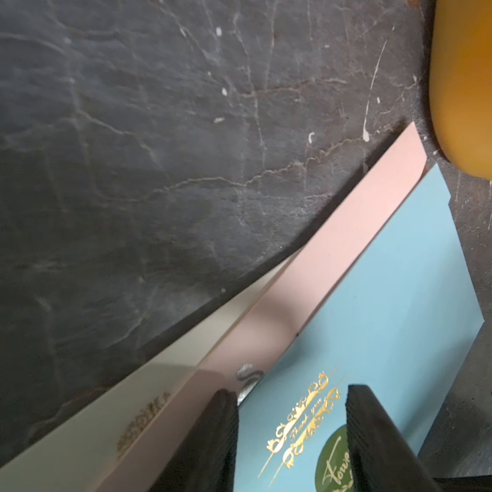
Please tell me if, in the camera image, the end effector must shift up or down to be aimed at the pink envelope near (256, 341).
Up, in the image.
Give the horizontal offset in the image from the fingertips to the light blue paper envelope near (390, 333). Measure in mm.
I'd say 46 mm to the right.
Left or right: which way must the jaws travel to line up with the pink envelope near (256, 341)?
The pink envelope near (256, 341)? left.
Distance the end effector must still advance to come level with the pink envelope near (256, 341), in mm?
The pink envelope near (256, 341): 14 mm.
Along the gripper's pointing direction, how far is the fingertip plane from the light blue paper envelope near (390, 333), in mm?
Something like 48 mm.
